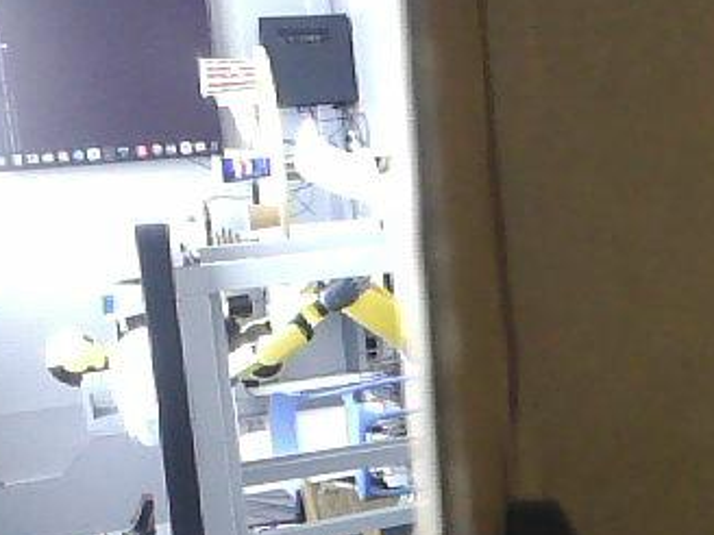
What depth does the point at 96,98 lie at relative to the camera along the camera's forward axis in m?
4.075

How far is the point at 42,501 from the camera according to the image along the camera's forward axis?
430.4cm

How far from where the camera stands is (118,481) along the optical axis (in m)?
4.305

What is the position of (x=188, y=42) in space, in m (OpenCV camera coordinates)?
(-0.605, -0.820, 4.065)

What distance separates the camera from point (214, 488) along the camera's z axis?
153.3 cm

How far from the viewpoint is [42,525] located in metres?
4.317

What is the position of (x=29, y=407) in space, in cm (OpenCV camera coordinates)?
(-122.0, 53.3, 423.2)

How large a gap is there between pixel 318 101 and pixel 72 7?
1107mm

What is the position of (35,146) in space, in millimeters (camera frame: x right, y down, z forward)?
(-1145, -433, 4087)

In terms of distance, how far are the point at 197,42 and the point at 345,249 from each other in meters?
2.681

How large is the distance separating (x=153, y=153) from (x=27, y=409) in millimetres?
1086

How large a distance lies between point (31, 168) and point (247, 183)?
1.753m

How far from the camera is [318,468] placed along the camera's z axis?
2067mm

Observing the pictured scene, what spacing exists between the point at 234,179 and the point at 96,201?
5.371 ft

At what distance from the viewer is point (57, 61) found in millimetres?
4054

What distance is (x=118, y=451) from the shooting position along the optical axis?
14.074 ft

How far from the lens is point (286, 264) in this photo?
1.540 metres
